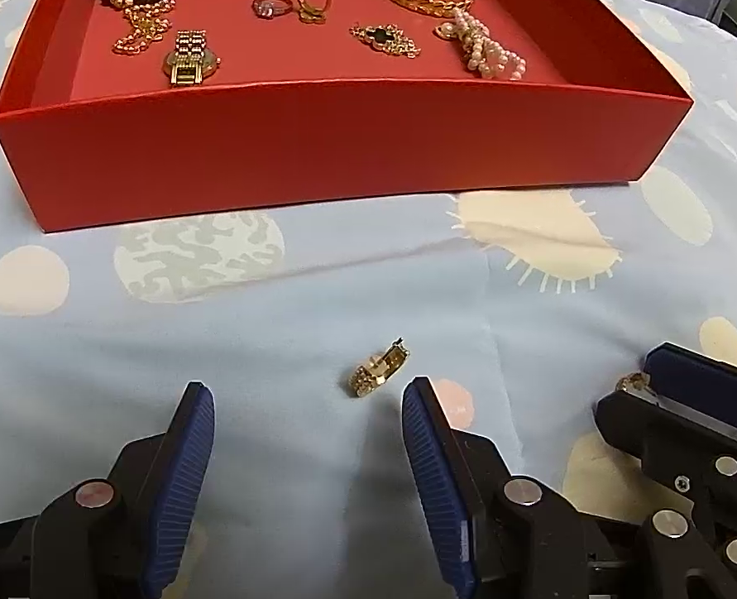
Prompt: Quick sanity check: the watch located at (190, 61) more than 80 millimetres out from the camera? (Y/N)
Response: Y.

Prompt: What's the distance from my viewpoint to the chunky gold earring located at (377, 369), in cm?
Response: 13.7 centimetres.

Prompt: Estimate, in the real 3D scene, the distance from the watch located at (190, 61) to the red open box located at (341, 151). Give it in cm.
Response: 8.2 centimetres.

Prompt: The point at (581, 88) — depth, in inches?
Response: 5.7 inches.

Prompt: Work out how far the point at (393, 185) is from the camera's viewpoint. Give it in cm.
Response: 16.7 centimetres.

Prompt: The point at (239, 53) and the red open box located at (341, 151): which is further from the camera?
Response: The point at (239, 53).

